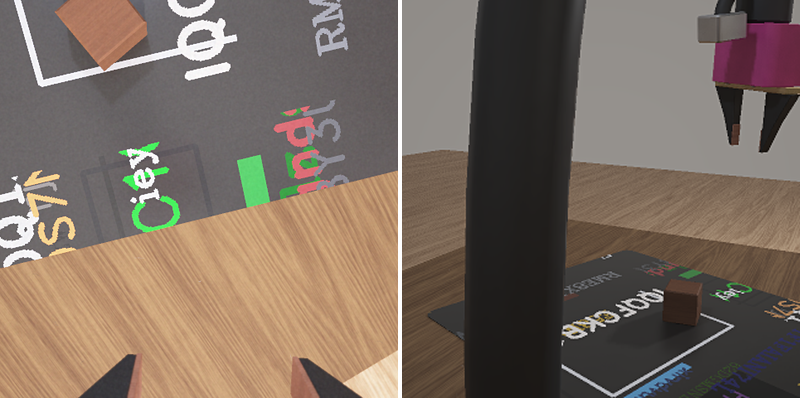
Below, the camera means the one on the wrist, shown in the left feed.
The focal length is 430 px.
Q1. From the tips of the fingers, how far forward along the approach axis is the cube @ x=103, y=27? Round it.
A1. About 0.11 meters along the axis.

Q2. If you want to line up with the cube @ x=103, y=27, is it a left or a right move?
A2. The answer is left.

